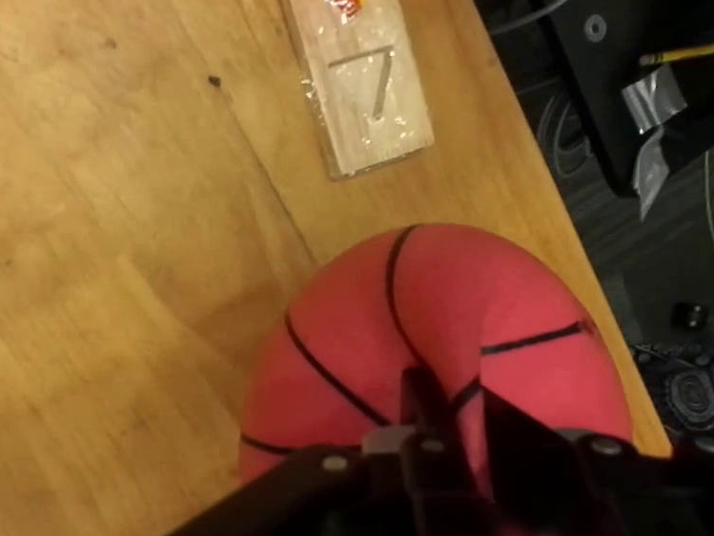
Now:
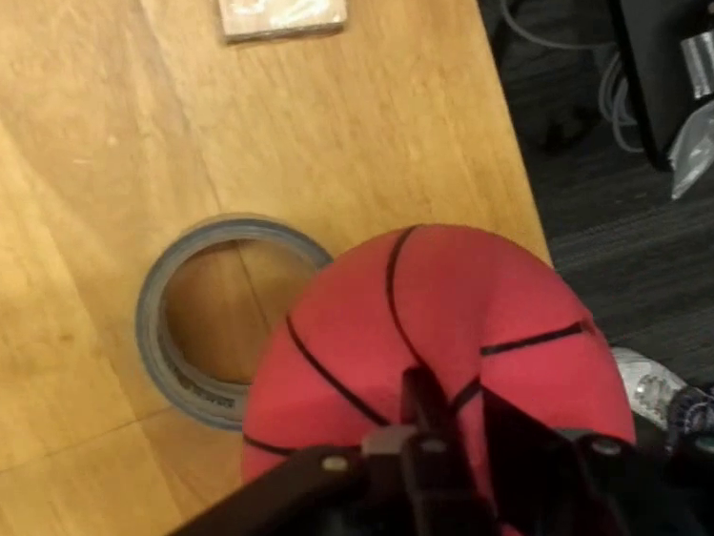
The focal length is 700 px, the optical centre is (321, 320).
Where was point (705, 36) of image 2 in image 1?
[640, 84]
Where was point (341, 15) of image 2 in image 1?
[431, 139]
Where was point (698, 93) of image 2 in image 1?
[641, 130]
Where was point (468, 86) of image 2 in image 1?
[525, 174]
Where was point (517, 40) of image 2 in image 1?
hidden
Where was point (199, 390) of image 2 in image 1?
hidden
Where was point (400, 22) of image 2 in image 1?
[466, 133]
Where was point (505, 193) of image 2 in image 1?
[567, 254]
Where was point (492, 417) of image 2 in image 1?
on the gripper
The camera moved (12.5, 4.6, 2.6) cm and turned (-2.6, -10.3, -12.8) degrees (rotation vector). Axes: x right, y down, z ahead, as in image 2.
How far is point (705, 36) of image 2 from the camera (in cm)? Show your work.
In image 1: (640, 84)
Lens distortion: small
Corrected for the turn = (640, 84) rotated by (2.6, 10.3, 12.8) degrees = (870, 121)
Shift in x = 870 - 705 = 165 px
Pixels from centre = 870 - 321 = 549 px
Depth = (focal length · move right - pixels from centre · move ahead) / shift = (700 · 12.5 - 549 · 2.6) / 165 = (8750 - 1427.4) / 165 = 7322.6 / 165 = 44.4 cm
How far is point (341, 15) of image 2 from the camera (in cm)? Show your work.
In image 1: (431, 139)
Lens distortion: small
Corrected for the turn = (431, 139) rotated by (2.6, 10.3, 12.8) degrees = (611, 140)
Shift in x = 611 - 341 = 270 px
Pixels from centre = 611 - 321 = 290 px
Depth = (focal length · move right - pixels from centre · move ahead) / shift = (700 · 12.5 - 290 · 2.6) / 270 = (8750 - 754) / 270 = 7996 / 270 = 29.6 cm
